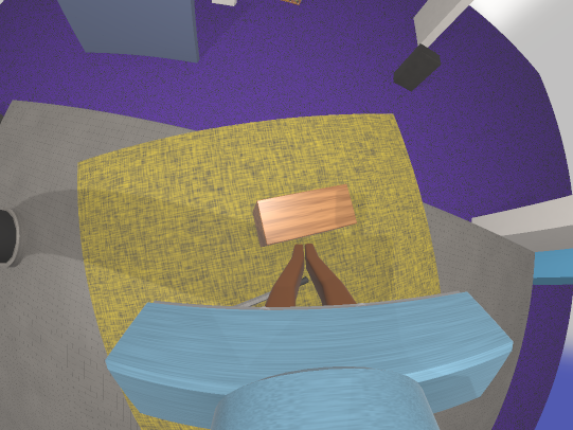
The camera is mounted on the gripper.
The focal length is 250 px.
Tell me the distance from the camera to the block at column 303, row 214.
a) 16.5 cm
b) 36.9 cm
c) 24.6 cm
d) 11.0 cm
c
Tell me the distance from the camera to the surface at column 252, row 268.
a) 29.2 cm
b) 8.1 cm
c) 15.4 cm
a
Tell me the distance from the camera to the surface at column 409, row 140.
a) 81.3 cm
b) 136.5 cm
b
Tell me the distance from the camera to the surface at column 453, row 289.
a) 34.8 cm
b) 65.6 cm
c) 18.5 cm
a
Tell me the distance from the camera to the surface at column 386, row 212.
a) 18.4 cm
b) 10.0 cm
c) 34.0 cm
c
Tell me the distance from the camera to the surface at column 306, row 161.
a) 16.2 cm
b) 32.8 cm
b
